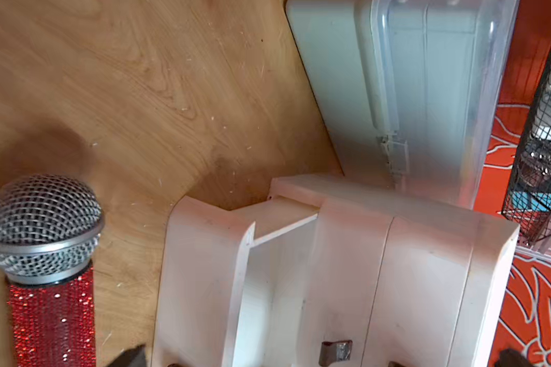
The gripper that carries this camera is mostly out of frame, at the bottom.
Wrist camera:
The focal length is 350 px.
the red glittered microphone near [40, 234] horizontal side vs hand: left
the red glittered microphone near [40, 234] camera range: 0.175 meters
